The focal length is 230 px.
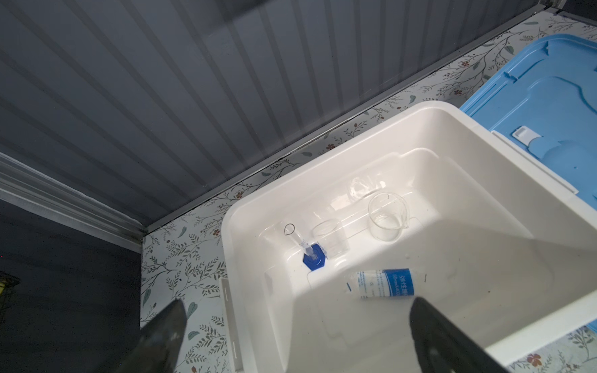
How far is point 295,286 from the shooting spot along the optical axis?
15.41 inches

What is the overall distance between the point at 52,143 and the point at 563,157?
805 mm

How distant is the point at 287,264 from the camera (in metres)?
0.409

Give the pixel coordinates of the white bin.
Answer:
(469, 130)

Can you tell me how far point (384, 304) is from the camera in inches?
13.62

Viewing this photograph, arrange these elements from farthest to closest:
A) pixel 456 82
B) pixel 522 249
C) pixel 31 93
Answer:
pixel 456 82 > pixel 31 93 > pixel 522 249

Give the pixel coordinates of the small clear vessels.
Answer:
[387, 218]

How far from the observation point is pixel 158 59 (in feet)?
1.171

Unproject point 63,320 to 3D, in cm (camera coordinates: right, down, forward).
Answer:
(-38.6, 20.6, 37.1)

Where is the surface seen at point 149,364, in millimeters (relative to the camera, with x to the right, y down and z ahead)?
(-48, 54, 73)

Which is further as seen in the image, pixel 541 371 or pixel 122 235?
pixel 122 235

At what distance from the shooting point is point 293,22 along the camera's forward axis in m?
0.396

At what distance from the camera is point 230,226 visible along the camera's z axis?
28.6 cm

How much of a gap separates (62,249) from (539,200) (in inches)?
28.08

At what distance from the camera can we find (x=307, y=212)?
13.81 inches

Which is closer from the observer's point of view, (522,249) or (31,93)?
(522,249)

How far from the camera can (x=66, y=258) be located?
1.373 feet

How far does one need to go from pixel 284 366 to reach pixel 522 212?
0.296 meters

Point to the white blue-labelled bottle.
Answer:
(385, 283)

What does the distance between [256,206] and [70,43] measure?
331 mm
